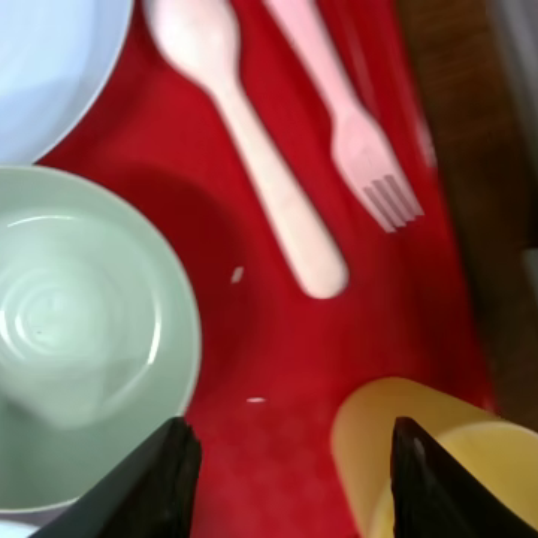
I need the offset from my fingertips to the white fork at <362, 154> along my own left/right, up/down and forward/back axes. In centimeters, please. -> 3.0 cm to the right, 2.3 cm up, 14.8 cm forward.
What's the offset between my fingertips and the white spoon at <193, 24>, per axis of my own frame (centimeters)? -> 4.1 cm to the left, 7.6 cm up, 15.0 cm forward.
In the direction the fingers point, how far is the green-white bowl at <11, 334> ahead of the jaws (centimeters)? -> 9.8 cm.
How far is the green-white bowl at <11, 334> laterally from where the fingertips are (centimeters)? -> 11.8 cm to the left.
